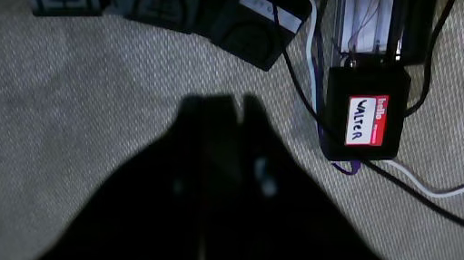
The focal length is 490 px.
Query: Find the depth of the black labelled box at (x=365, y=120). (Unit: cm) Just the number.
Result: 62.3
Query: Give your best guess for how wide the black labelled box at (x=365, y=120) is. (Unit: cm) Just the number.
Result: 9.9
